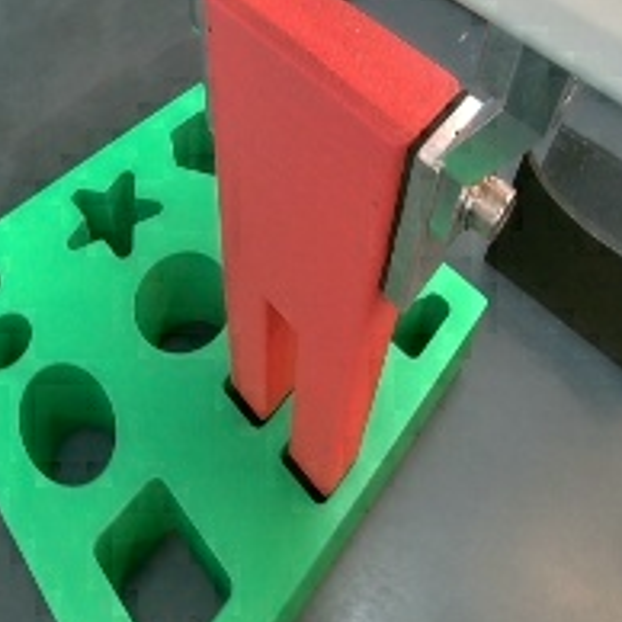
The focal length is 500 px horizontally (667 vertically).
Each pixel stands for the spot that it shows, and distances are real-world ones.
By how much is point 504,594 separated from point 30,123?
36.9 centimetres

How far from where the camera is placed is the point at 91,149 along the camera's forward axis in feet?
1.210

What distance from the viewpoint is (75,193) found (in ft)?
0.970

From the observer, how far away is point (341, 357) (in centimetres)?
15.6

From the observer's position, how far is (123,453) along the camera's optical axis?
0.222m

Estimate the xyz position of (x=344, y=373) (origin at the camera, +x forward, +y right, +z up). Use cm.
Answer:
(16.0, 1.0, -1.5)

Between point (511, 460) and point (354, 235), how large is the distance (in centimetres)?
20.9

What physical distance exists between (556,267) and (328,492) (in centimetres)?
19.9

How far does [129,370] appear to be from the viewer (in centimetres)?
24.1

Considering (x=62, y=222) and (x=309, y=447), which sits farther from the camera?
(x=62, y=222)

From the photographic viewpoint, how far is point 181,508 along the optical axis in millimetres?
215

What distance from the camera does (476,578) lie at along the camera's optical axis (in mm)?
259

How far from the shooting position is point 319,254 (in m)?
0.139

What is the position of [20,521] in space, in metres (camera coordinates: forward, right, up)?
(0.204, -0.121, -0.066)

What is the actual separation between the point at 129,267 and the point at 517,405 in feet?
0.767

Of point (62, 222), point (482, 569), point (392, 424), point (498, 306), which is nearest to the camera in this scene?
point (392, 424)

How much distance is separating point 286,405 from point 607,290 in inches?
8.12

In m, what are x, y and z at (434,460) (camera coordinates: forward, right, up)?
(0.287, 0.069, -0.062)

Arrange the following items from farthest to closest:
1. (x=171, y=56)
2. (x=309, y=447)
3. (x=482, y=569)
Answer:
(x=171, y=56) > (x=482, y=569) > (x=309, y=447)

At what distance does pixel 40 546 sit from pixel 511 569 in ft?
0.730

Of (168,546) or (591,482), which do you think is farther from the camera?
(591,482)

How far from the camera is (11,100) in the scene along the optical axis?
332 mm

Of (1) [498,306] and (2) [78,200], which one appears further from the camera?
(1) [498,306]
